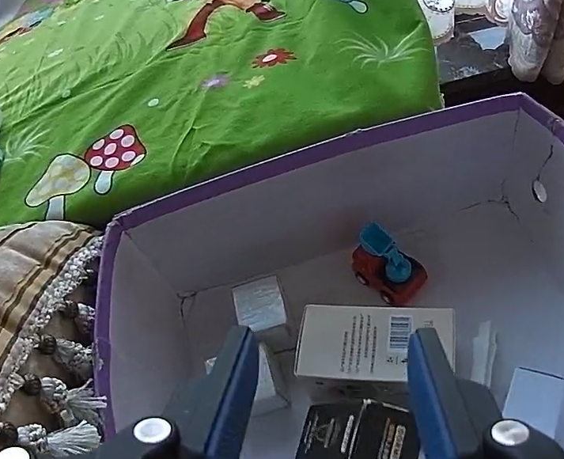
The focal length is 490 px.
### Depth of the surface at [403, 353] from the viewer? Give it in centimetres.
27.9 centimetres.

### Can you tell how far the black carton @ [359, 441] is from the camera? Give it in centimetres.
Around 27.1 centimetres.

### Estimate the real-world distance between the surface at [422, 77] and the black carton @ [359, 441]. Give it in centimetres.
Around 25.6 centimetres.

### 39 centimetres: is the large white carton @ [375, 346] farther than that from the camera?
no

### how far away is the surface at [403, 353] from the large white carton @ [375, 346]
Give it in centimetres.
My estimate is 1.8 centimetres.

